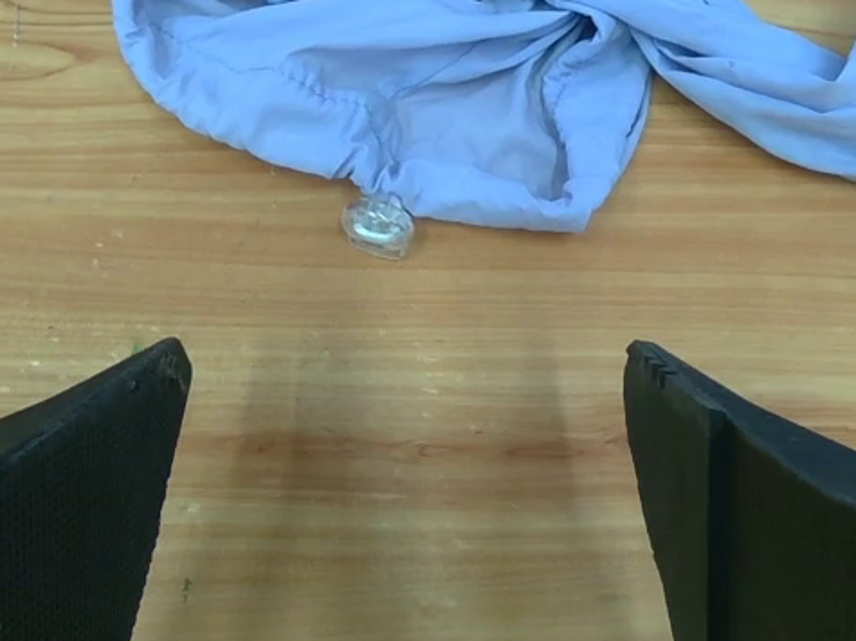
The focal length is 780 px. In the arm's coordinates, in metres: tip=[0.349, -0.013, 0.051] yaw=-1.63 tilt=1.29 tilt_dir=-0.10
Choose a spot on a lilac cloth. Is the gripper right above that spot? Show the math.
Lilac cloth: at (314, 44)
Spot straight below the gripper: (387, 410)
Offset right in the picture ≈ -0.023 m
Offset up in the picture ≈ 0.086 m
Picture right, in the arm's axes = (cos(yaw), sin(yaw)) = (cos(-1.63), sin(-1.63)) = (-0.059, -0.998)
Picture up, in the arm's axes = (-sin(yaw), cos(yaw)) = (0.998, -0.059)
Move = offset right × picture right + offset up × picture up = -0.023 × (-0.059, -0.998) + 0.086 × (0.998, -0.059) = (0.087, 0.018) m
Target = tip + move = (0.349, -0.013) + (0.087, 0.018) = (0.436, 0.005) m
Length of the move = √(0.087² + 0.018²) = 0.089 m
Lined up (within 0.02 m)? 0.089 ≥ 0.02, so no
